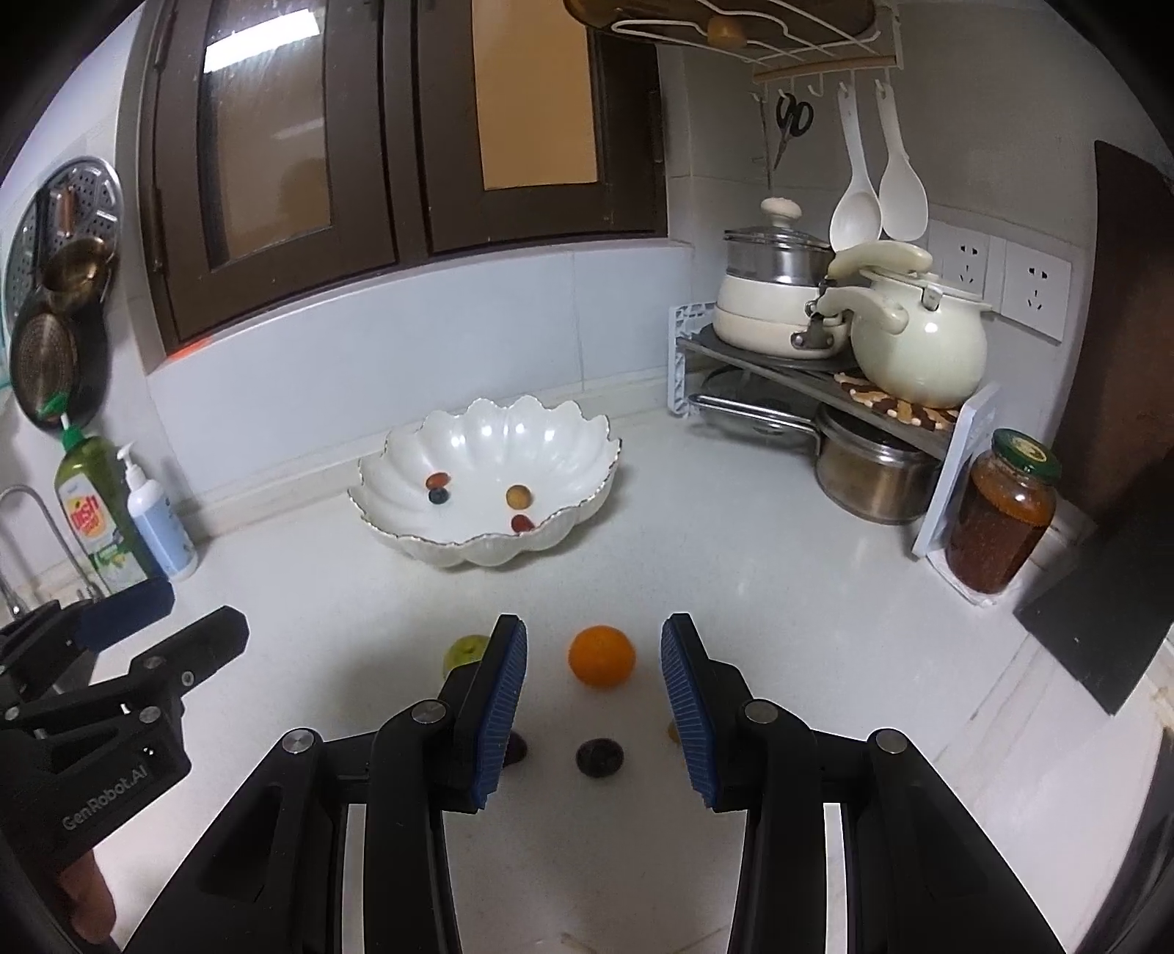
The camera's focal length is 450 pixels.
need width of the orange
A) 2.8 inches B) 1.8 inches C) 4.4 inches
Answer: B)
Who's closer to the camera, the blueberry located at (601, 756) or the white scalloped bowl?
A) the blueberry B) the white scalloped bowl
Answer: A)
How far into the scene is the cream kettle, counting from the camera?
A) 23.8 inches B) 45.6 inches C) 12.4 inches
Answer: C)
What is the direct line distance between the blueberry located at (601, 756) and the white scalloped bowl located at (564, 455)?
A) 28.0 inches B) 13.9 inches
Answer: B)
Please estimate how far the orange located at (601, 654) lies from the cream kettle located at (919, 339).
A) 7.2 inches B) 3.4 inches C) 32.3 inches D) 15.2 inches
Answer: D)
